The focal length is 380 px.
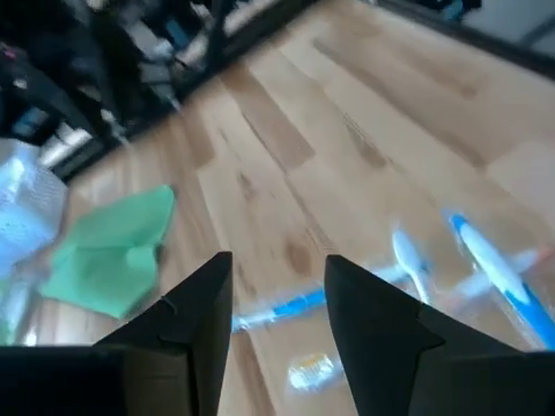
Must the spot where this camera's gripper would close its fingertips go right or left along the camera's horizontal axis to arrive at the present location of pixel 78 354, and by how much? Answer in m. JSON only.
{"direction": "left", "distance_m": 0.021}

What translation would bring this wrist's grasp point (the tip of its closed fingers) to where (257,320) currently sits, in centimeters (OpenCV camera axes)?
(-1.9, 7.3, 19.7)

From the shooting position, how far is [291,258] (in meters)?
0.33

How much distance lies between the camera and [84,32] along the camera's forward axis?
0.26 m

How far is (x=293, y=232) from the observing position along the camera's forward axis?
1.134ft

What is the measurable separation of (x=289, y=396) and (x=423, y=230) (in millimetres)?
157

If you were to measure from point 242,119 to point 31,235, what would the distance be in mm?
346

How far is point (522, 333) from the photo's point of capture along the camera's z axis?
0.23 metres

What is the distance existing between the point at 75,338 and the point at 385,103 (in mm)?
416

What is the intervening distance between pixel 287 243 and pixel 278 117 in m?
0.19

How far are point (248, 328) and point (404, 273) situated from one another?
13.0cm

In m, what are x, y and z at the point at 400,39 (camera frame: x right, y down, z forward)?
(0.142, -0.195, 0.444)

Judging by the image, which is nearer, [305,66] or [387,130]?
[387,130]

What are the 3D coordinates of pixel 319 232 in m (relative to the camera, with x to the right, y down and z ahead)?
(0.036, 0.022, 0.332)

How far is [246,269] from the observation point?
1.129 feet

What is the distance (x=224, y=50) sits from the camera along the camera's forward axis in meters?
0.60

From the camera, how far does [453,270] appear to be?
26.3 cm

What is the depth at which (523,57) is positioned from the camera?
0.34 meters

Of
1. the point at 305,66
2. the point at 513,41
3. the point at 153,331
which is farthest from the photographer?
the point at 305,66

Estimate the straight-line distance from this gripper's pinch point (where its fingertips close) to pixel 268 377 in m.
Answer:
0.20

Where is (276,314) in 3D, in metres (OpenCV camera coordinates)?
(-0.001, 0.086, 0.300)

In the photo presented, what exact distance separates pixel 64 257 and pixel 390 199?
411mm

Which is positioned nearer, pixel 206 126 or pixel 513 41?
pixel 513 41

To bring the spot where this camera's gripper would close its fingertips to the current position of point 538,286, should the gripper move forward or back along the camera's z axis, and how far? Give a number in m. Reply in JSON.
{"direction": "forward", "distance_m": 0.126}

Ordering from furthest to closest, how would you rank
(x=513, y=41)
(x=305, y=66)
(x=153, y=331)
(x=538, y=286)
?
(x=305, y=66)
(x=513, y=41)
(x=538, y=286)
(x=153, y=331)

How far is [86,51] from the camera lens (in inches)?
10.56
